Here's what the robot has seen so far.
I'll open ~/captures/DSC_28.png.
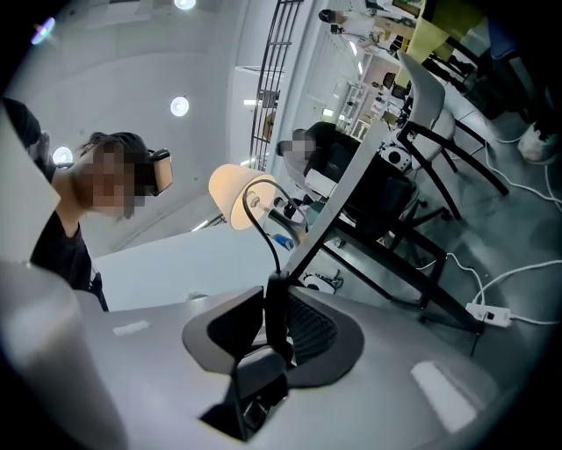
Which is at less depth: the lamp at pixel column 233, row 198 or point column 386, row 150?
lamp at pixel column 233, row 198
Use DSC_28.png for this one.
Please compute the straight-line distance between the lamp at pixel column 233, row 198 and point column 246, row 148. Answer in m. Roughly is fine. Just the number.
5.2
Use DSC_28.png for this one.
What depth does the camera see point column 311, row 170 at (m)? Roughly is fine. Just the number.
0.7
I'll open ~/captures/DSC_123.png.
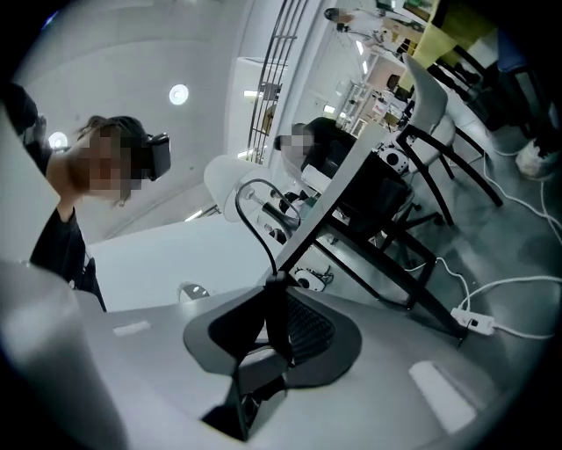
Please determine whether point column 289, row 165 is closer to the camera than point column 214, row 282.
Yes.
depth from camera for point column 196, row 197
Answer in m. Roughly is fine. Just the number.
5.1
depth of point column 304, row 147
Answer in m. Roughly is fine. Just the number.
1.1
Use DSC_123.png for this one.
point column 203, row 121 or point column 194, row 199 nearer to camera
point column 203, row 121
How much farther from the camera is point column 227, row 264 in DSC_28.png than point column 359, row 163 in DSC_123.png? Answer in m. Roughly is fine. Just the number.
2.0
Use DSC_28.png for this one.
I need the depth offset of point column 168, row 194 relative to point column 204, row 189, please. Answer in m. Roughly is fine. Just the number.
-1.1
